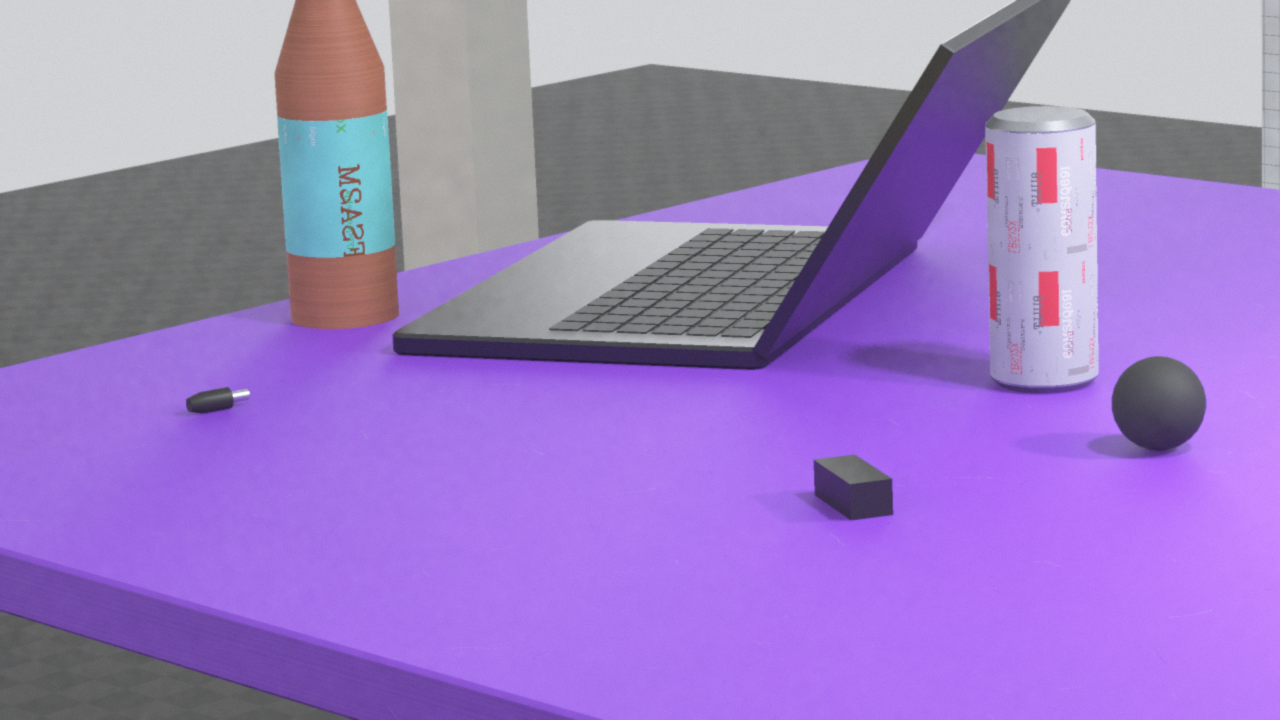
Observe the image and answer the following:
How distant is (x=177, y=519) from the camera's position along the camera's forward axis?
155.2 centimetres

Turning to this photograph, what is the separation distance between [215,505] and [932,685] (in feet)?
1.360

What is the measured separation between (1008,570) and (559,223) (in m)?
4.825

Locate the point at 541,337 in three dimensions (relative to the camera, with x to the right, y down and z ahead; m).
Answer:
(-0.051, -0.012, 1.816)

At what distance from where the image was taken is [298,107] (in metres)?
1.886

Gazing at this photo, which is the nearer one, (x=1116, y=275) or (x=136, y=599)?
(x=136, y=599)

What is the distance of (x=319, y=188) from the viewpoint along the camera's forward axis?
1.893 m

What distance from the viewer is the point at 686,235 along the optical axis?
2.059m

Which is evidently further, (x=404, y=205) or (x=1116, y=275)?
(x=404, y=205)

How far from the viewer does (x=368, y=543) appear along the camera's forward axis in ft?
4.930

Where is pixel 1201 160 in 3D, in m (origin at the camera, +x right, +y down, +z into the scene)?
(1.051, -0.374, 6.556)

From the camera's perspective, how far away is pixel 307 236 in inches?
74.90

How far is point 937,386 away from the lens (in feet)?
5.670

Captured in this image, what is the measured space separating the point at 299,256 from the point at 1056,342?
0.445 meters

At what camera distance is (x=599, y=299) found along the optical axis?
1895mm

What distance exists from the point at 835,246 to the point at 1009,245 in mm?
100

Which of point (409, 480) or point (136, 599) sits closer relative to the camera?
point (136, 599)
